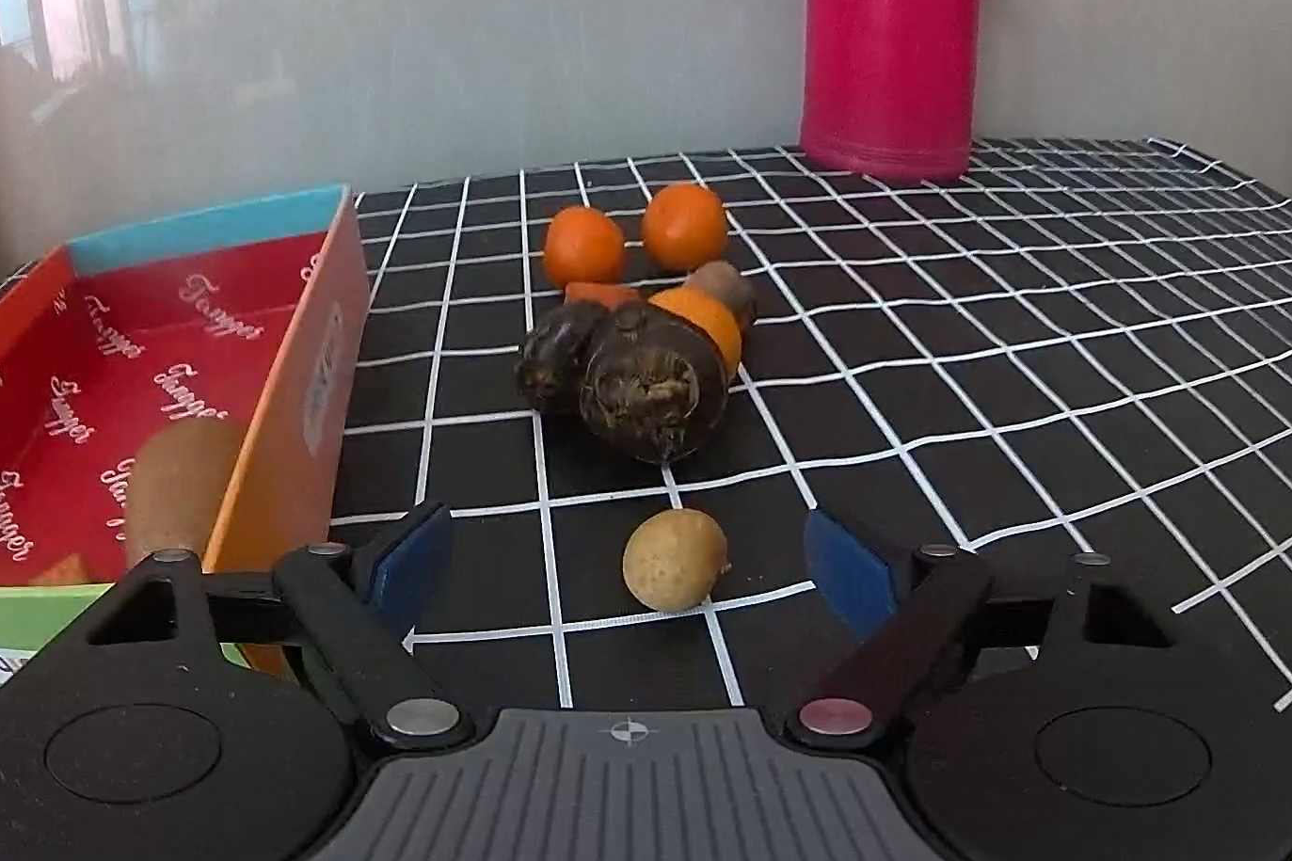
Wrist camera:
### For the slowest grab of the brown kiwi-like fruit located at (x=179, y=490), should the gripper parked at the left or right edge of the picture be used?
(A) right (B) left
(A)

### Which piece, right or left, would the small tan round fruit located at (x=673, y=560) land in if the picture were sliced top to bottom at a point between the small tan round fruit located at (x=673, y=560) and the brown kiwi-like fruit located at (x=179, y=490)?
(A) left (B) right
(B)

